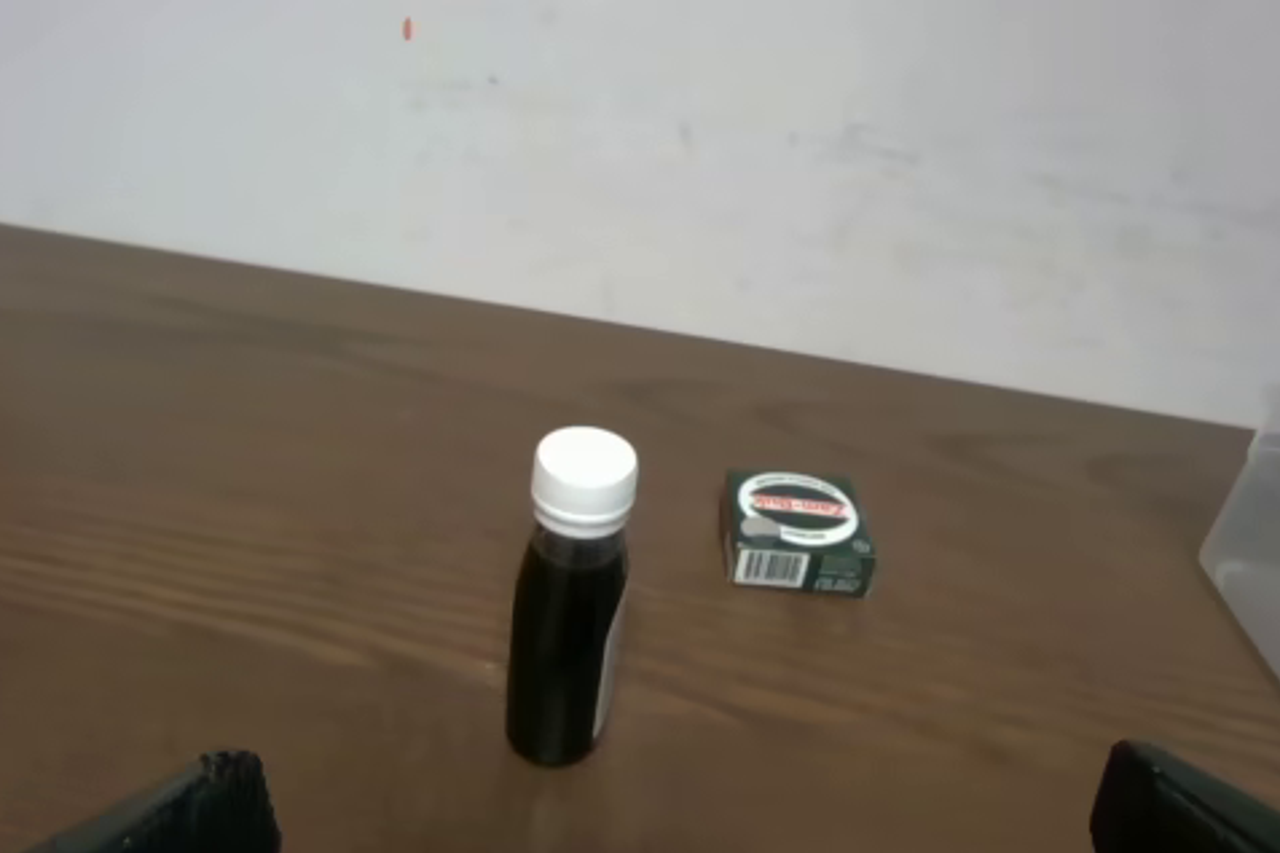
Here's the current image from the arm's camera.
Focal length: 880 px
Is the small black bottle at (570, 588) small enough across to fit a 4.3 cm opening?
Yes
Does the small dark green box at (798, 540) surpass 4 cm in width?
Yes
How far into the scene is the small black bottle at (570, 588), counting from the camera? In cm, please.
25.8
